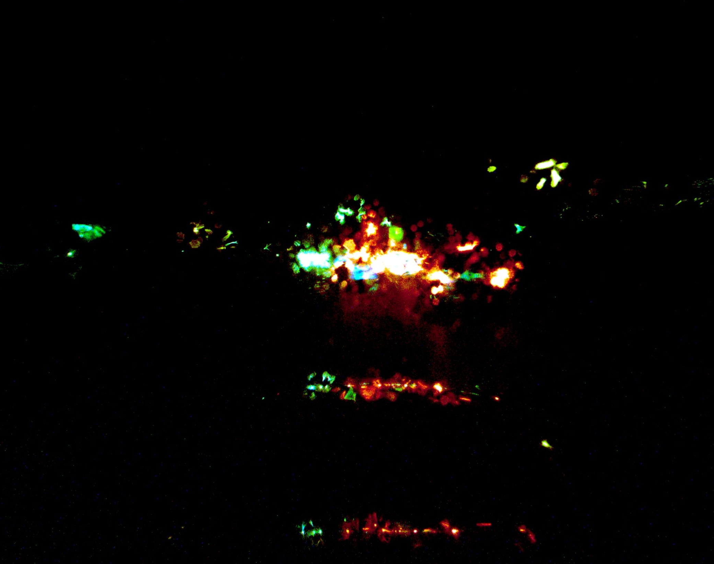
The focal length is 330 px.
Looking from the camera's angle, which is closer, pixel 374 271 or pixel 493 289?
pixel 493 289

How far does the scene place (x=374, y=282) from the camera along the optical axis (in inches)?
574

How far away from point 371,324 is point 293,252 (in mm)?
47837

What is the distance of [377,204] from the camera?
199 feet

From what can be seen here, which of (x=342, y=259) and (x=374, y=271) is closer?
(x=374, y=271)

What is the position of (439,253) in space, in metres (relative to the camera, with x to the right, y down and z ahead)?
(2.05, -0.69, 8.17)

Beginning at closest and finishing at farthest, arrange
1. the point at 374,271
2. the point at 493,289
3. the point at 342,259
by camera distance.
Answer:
the point at 493,289 → the point at 374,271 → the point at 342,259

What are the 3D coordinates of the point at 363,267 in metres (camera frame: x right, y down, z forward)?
(0.29, -0.65, 14.55)

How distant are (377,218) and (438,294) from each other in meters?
54.2

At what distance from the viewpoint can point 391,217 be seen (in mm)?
60815

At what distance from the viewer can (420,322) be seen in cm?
745

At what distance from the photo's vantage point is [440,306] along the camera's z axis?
824 centimetres

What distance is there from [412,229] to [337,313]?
54.1 m

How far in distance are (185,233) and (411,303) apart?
4770cm

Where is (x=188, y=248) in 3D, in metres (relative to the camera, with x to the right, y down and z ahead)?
(-24.67, -4.90, 49.27)

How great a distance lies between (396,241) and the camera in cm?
6142

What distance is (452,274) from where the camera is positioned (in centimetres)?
813

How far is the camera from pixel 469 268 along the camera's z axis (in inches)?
319

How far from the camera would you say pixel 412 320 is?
783 centimetres

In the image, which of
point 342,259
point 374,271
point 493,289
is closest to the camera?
point 493,289

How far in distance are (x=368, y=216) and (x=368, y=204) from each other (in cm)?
208

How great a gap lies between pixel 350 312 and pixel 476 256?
11.3ft

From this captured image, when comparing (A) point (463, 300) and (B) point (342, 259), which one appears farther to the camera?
(B) point (342, 259)
